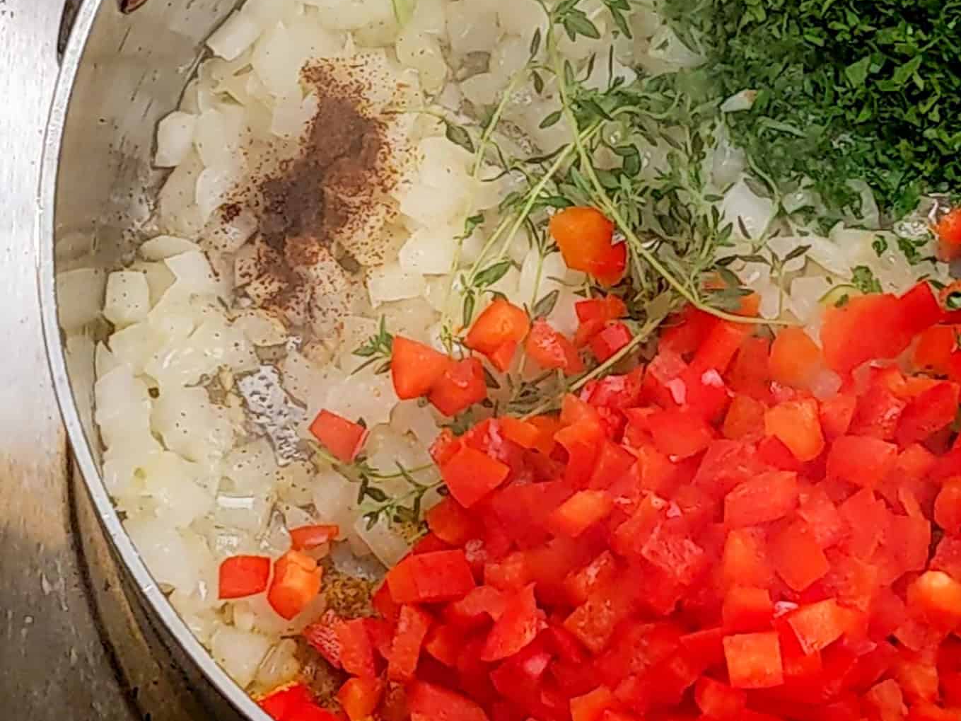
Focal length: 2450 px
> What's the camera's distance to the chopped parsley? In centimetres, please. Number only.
44.8
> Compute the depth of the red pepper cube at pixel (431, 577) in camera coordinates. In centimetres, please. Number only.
41.1
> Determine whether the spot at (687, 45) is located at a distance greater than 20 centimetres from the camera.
Yes
